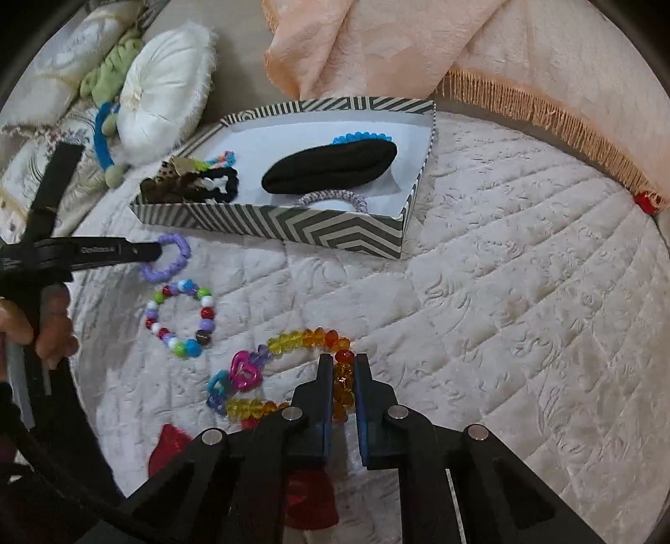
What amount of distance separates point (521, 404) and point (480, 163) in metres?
0.221

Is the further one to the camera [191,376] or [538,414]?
[191,376]

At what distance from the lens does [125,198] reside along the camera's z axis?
1.158ft

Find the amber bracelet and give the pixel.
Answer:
[309, 339]

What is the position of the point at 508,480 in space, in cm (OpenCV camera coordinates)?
(4.7, 5.0, 4.5)

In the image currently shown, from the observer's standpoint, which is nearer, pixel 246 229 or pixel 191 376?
pixel 191 376

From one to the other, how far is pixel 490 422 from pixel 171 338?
196 millimetres

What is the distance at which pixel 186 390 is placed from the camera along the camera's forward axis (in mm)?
133

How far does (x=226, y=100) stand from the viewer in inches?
17.55

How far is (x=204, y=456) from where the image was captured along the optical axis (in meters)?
0.055

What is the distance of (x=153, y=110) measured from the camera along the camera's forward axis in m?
0.330

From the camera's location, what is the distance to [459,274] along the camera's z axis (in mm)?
147

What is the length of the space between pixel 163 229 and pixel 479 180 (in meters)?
0.330

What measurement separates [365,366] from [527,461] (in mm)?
101

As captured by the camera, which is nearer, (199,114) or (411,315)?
(411,315)

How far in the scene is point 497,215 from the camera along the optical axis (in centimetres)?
16.6

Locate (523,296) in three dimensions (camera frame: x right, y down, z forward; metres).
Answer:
(0.115, -0.001, 0.130)

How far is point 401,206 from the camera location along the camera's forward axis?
0.181 m
